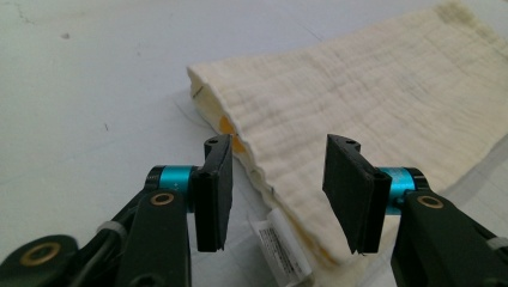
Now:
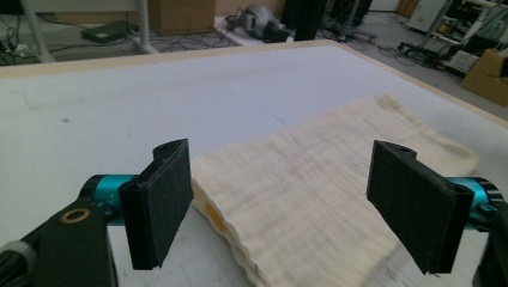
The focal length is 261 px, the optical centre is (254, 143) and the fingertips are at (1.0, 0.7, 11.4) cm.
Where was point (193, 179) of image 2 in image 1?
[207, 85]
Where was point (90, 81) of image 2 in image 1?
out of view
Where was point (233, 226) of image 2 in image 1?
[248, 145]
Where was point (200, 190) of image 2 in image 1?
[215, 99]
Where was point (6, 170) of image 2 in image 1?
[6, 91]
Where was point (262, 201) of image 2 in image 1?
[291, 118]
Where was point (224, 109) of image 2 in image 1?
[248, 19]
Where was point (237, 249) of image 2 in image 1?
[254, 172]
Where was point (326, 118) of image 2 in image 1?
[376, 32]
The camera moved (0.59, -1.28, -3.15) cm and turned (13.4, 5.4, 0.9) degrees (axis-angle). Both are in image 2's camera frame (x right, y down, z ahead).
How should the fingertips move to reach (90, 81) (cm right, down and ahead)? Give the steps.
Same point in image 1: out of view, so can't triangulate
Depth ≈ 28.3 cm
Right of the camera ≈ -18.0 cm
Down from the camera ≈ -6.8 cm
Offset = (right, down, depth) − fingertips = (-18.0, -6.8, 28.3) − (1.0, 0.7, 11.4) = (-19.0, -7.5, 16.9) cm
Would closing now pinch that exact spot? no
